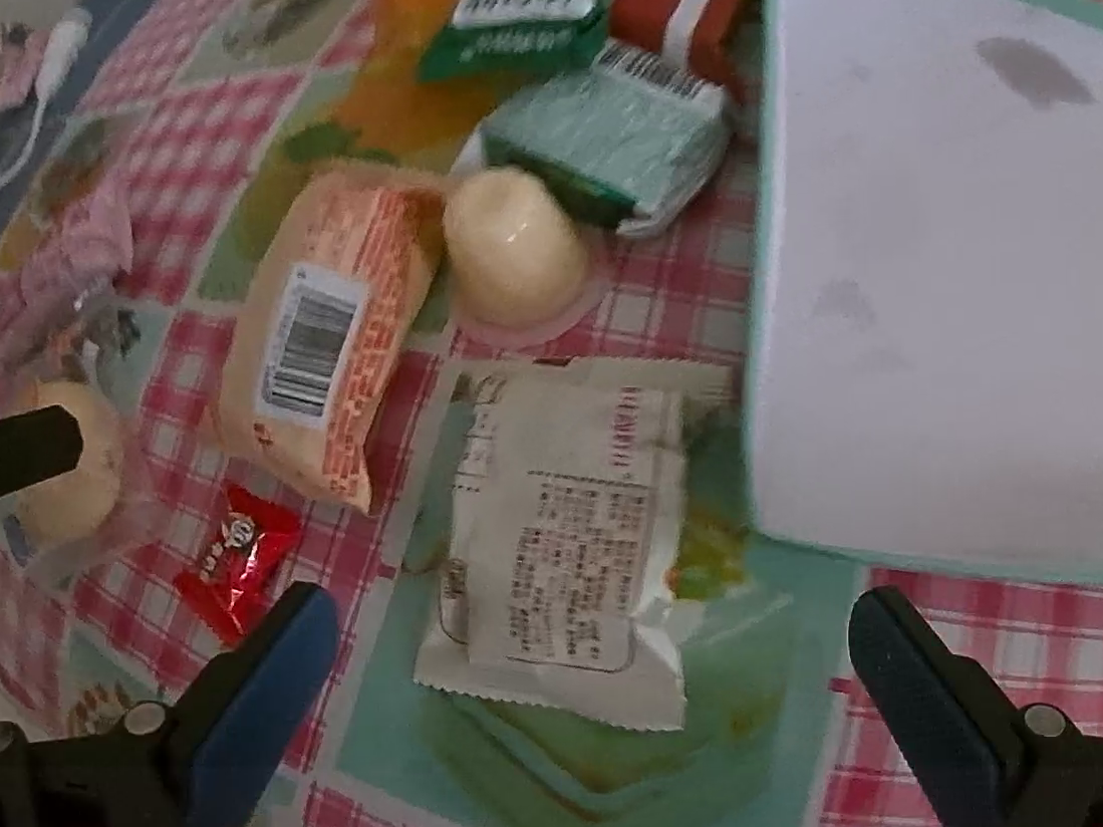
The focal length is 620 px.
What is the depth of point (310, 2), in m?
0.252
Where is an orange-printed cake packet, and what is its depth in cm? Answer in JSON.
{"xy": [338, 330], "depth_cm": 14.3}
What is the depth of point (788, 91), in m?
0.178
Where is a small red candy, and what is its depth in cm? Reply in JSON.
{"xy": [238, 548], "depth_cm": 14.3}
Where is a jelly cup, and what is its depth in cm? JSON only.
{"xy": [513, 252], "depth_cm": 14.4}
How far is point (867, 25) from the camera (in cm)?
18.5
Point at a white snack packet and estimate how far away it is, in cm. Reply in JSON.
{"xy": [567, 532], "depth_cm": 13.0}
